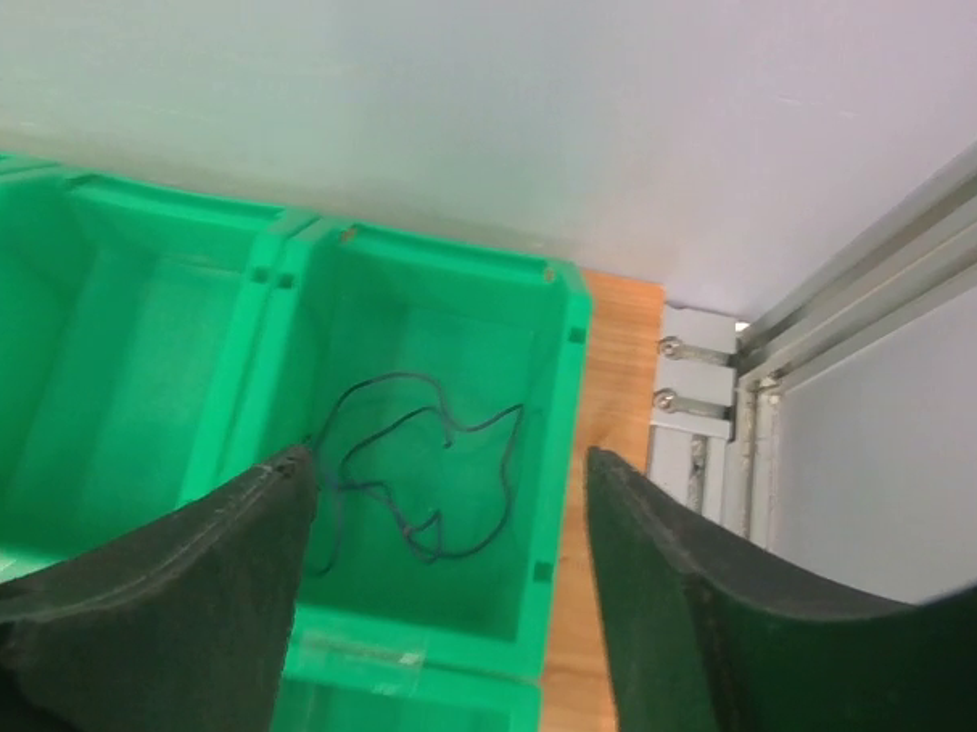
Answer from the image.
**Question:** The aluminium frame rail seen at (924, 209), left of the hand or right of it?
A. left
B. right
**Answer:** B

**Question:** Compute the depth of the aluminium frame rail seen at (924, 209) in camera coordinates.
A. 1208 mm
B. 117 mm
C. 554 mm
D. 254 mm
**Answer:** D

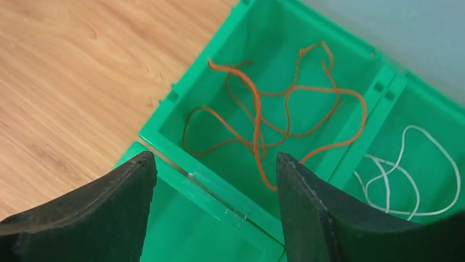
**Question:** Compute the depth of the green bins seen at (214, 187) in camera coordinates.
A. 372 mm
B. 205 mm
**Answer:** B

